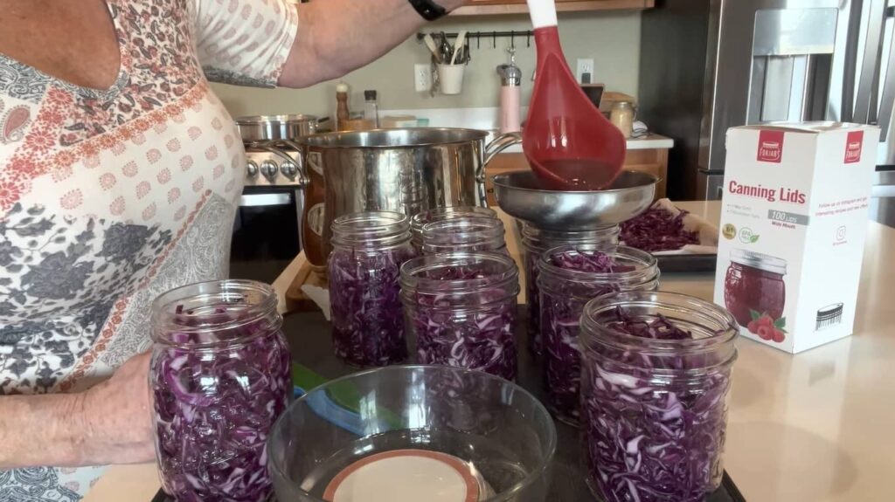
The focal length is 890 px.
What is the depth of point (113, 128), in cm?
74.7
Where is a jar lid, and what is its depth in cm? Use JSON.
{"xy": [407, 479], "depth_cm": 54.9}
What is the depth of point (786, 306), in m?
0.784
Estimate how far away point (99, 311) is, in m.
0.762
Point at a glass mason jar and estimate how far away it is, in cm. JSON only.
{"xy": [218, 388], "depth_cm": 55.7}
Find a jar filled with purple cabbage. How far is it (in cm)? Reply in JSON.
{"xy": [568, 304], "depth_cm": 65.9}
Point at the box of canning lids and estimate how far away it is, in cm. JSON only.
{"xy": [794, 230], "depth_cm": 76.2}
